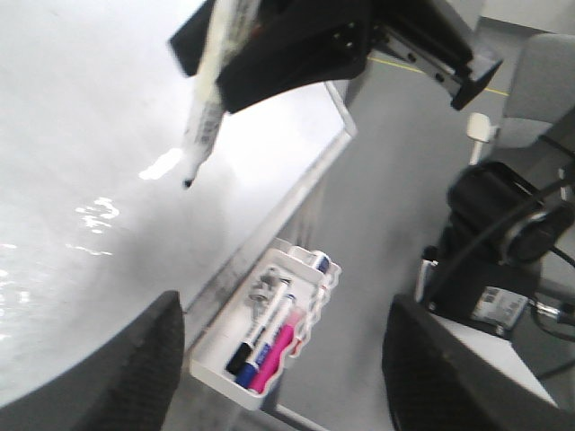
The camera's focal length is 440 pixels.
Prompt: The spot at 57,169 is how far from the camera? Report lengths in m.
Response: 0.270m

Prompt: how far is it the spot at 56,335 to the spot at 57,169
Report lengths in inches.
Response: 3.8in

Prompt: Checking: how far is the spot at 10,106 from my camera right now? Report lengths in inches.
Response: 10.1in

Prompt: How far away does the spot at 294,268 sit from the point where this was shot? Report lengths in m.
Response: 0.611m

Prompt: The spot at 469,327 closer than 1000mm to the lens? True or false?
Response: true

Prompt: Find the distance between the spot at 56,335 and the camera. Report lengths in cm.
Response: 24.4cm

